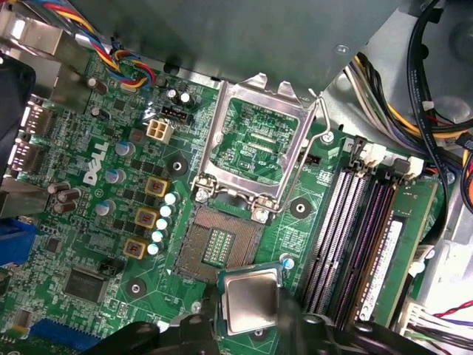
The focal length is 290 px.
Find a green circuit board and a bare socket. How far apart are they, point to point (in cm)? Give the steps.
Green circuit board: at (295, 211), depth ≈ 17.0 cm
Bare socket: at (211, 248), depth ≈ 16.9 cm
Gap across the image ≈ 5.4 cm
Depth gap = 17.0 - 16.9 = 0.1 cm
Total distance = sqrt(gap across the image^2 + depth gap^2) = sqrt(5.4^2 + 0.1^2) = 5.4 cm
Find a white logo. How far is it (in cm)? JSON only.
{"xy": [97, 165], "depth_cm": 17.2}
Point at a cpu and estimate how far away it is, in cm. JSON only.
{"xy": [250, 299], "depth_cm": 15.8}
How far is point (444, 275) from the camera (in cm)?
18.1
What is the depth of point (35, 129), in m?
0.17
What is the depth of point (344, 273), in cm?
16.3
